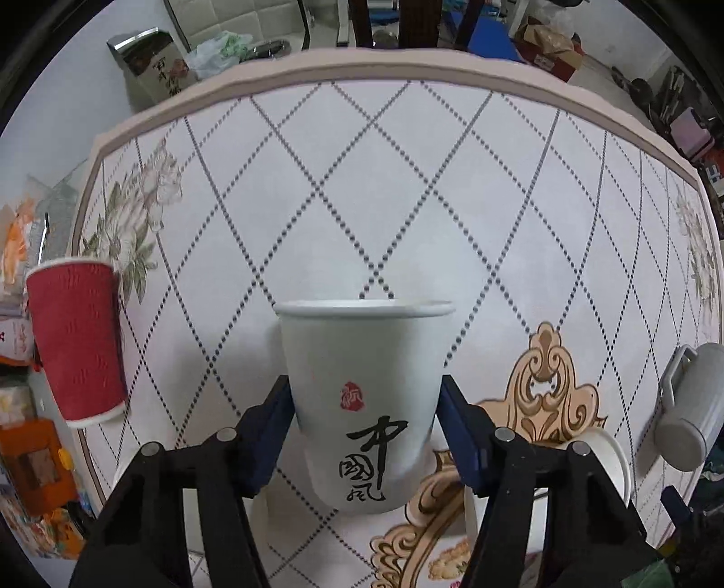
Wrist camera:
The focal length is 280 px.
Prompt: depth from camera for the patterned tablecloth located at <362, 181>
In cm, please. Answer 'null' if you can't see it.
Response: The patterned tablecloth located at <362, 181> sits about 15.7cm away.

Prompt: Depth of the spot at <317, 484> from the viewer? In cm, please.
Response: 10.2cm, roughly.

